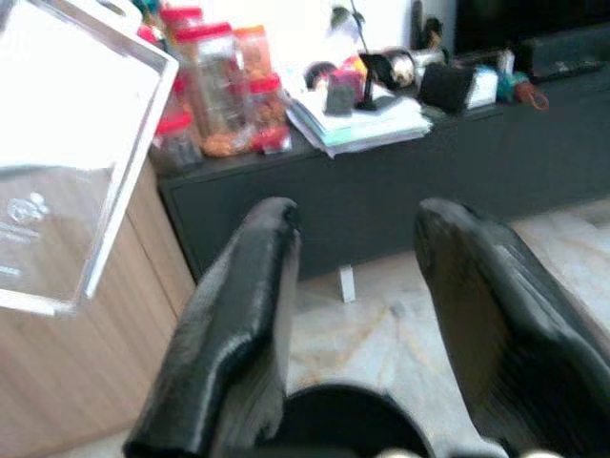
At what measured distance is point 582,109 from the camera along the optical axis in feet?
2.834

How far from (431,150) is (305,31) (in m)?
0.481

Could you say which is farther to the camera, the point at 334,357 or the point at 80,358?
the point at 334,357

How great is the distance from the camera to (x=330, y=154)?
2.473ft

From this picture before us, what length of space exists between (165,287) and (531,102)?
832 mm

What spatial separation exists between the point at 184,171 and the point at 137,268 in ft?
0.774

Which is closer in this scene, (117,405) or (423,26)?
(117,405)

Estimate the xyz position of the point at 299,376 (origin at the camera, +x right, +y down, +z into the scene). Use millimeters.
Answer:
(-7, 376, 944)

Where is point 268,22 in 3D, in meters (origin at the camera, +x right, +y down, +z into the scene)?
(-0.088, -0.517, 0.994)

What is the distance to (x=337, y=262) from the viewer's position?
0.918m

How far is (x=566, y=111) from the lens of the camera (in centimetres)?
85.6

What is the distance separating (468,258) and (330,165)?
0.742 metres

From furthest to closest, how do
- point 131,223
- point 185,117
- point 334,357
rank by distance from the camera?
point 334,357 > point 185,117 > point 131,223

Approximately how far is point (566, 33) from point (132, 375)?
1265 mm

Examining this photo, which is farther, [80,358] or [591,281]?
[591,281]

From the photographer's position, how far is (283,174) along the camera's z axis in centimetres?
79.0

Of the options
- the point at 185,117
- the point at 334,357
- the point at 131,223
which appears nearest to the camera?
the point at 131,223

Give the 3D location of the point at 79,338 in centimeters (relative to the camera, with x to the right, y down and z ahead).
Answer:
(-38.8, 20.1, 67.0)

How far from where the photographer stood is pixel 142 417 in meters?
0.057

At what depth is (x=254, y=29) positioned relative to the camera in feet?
2.741

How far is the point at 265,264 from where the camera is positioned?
0.063m

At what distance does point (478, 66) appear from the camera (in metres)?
1.011

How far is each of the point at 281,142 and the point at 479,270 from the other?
767 mm
